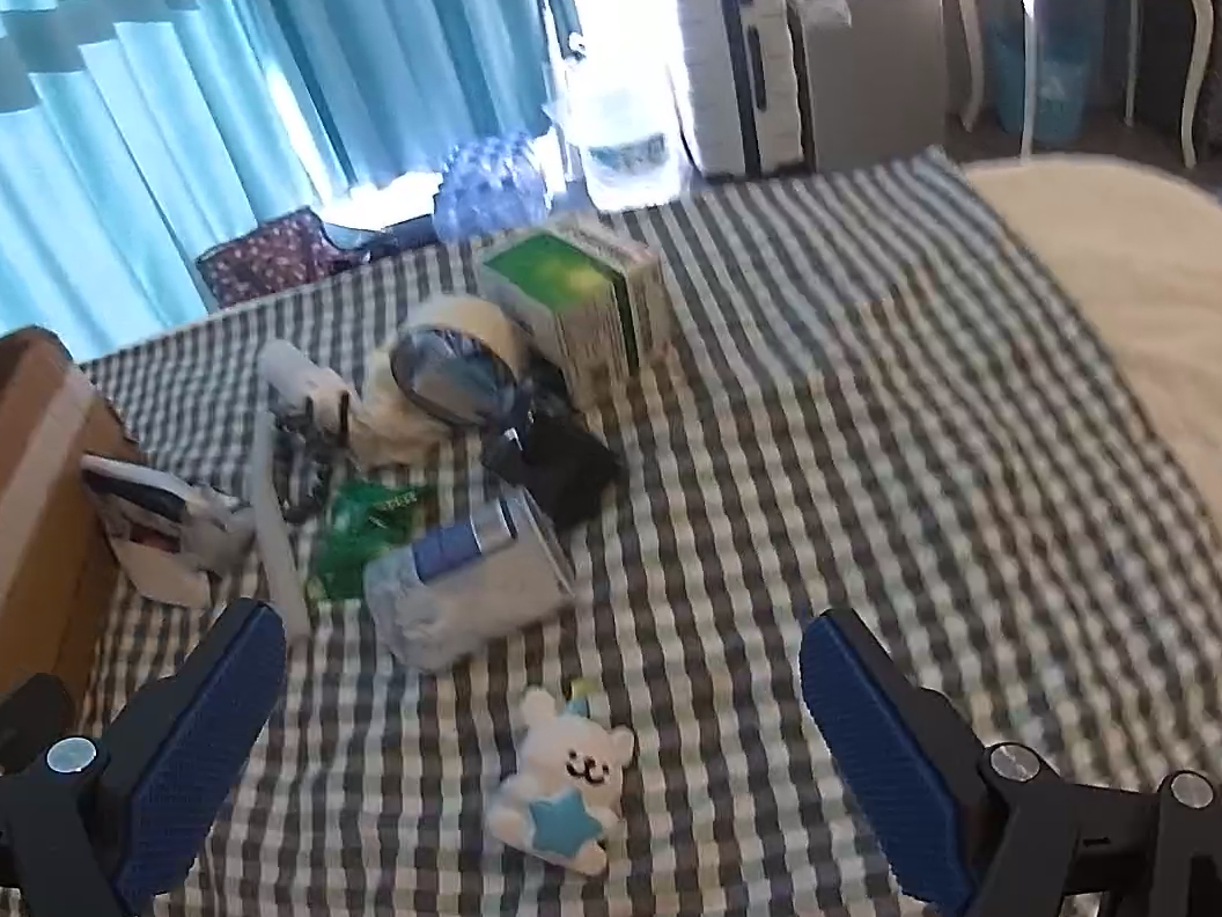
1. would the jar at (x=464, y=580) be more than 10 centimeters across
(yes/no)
No
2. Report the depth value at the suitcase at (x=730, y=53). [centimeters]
144.5
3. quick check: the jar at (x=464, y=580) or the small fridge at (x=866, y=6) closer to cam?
jar
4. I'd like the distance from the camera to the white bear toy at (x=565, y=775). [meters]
0.242
